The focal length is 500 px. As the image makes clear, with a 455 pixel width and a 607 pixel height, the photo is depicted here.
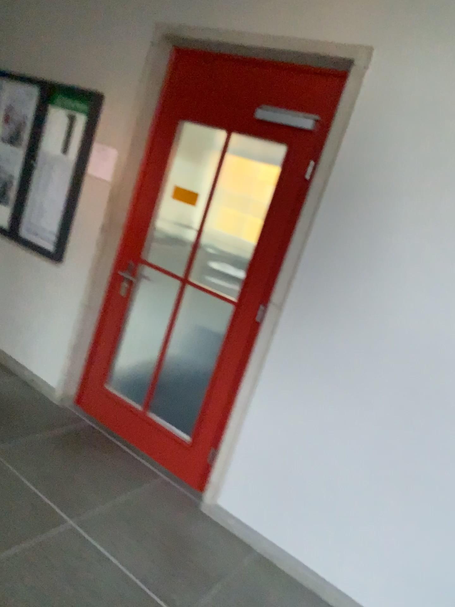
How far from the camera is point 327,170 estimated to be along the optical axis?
7.79 feet

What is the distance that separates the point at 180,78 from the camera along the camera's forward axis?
295 centimetres

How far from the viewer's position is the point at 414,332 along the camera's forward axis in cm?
217

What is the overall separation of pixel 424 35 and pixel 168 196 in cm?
156

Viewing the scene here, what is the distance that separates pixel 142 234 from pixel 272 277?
3.24 ft

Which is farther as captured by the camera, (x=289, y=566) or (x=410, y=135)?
(x=289, y=566)

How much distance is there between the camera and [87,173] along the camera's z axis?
3242 millimetres

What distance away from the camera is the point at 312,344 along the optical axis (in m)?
2.42

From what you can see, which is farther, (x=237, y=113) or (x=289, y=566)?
(x=237, y=113)

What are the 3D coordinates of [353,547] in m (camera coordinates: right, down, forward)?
(0.59, 1.16, 2.30)

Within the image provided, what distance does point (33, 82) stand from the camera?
11.6ft

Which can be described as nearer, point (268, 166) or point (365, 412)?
point (365, 412)

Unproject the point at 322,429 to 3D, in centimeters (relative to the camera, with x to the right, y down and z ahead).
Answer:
(46, 64, 239)

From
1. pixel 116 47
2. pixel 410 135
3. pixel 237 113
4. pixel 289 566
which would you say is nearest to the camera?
pixel 410 135

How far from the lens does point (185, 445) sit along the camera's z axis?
2898 millimetres

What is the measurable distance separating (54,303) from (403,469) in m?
2.43

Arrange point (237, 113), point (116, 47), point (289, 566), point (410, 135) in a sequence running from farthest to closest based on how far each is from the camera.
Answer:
point (116, 47), point (237, 113), point (289, 566), point (410, 135)

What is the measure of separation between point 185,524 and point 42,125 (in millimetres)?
2764

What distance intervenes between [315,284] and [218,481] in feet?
3.91

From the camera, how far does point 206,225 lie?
9.21ft

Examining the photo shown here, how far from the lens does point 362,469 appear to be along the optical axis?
7.49 ft

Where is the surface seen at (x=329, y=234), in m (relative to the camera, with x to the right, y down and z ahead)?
(0.49, -0.30, 2.38)

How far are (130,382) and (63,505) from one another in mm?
993
